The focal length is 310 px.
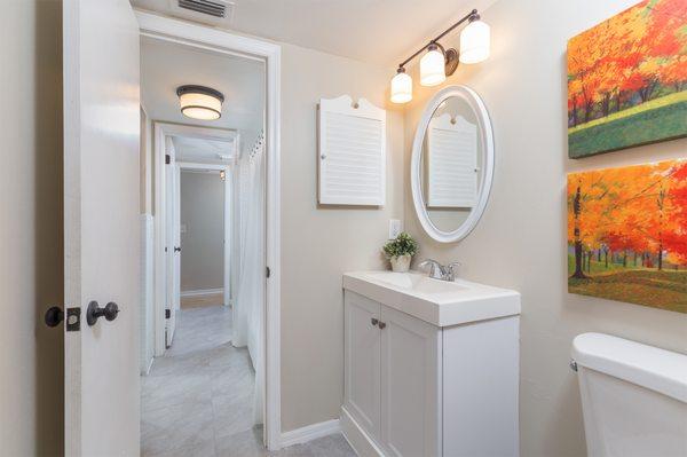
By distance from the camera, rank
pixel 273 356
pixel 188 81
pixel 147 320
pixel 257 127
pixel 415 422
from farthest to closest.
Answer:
pixel 257 127 > pixel 147 320 > pixel 188 81 > pixel 273 356 > pixel 415 422

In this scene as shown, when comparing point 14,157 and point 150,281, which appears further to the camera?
point 150,281

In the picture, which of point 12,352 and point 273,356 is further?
point 273,356

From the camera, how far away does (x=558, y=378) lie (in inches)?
44.5

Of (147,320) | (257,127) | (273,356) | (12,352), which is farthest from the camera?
(257,127)

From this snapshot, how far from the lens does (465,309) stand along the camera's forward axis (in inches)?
44.5

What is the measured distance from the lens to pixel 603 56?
0.99 meters

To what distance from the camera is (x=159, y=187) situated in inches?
109

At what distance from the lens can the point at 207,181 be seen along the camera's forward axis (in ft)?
17.1

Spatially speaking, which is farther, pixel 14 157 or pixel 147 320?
pixel 147 320

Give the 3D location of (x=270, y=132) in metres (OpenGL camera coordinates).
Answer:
(-0.39, 0.52, -1.65)

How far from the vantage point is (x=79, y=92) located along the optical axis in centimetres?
80

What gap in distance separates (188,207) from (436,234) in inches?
182

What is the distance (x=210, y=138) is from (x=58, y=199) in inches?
90.9

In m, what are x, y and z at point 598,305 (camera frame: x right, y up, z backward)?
(0.85, -0.26, -1.03)

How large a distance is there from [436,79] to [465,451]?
5.24 feet

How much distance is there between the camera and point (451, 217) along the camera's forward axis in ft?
5.35

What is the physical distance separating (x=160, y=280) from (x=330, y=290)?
1.84 metres

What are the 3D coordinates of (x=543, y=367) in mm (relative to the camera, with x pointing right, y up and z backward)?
(763, -529, -1179)

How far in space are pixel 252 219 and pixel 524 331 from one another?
2105 millimetres

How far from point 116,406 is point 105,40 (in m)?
1.23

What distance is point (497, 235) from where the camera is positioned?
4.50 feet

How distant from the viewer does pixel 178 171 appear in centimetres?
419
